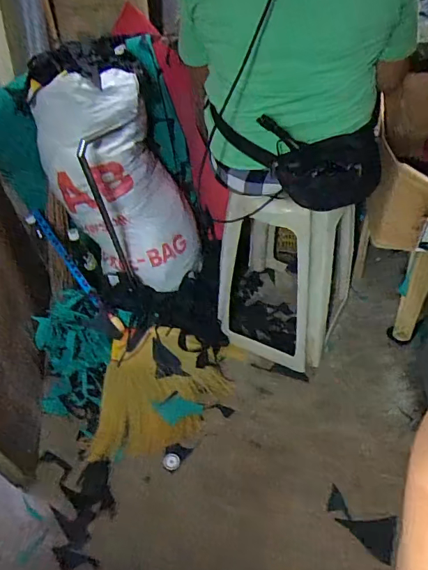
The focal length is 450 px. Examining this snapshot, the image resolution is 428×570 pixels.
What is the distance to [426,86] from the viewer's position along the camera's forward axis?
40.00 inches

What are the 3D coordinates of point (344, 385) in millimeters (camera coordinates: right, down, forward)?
(376, 290, 1293)

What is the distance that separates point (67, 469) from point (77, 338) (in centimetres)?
37.9

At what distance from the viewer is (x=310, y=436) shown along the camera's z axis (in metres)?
1.209

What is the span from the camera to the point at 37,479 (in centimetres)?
117.0

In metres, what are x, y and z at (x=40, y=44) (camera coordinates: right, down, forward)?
(-0.489, -0.675, 1.262)

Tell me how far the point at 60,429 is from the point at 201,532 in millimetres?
487

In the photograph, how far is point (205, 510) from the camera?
1085mm

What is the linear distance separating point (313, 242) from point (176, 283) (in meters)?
0.560

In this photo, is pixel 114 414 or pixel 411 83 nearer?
pixel 411 83

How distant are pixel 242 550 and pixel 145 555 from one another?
224 mm

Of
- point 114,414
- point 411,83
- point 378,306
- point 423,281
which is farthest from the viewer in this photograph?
point 378,306

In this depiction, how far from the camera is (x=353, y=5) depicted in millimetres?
726

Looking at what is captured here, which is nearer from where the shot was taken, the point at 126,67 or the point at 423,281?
the point at 423,281

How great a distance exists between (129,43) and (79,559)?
149.4 cm

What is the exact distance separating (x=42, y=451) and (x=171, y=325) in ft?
1.661

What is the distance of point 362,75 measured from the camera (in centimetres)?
79.7

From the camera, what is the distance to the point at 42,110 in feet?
4.177

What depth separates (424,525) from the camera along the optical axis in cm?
25.0

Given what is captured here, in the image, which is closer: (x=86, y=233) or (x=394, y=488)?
(x=394, y=488)

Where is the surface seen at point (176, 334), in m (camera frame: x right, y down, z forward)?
(-0.116, 0.152, 1.371)

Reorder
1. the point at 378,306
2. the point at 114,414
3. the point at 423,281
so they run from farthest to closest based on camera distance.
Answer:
the point at 378,306 > the point at 114,414 > the point at 423,281

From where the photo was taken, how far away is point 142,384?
1.304 m
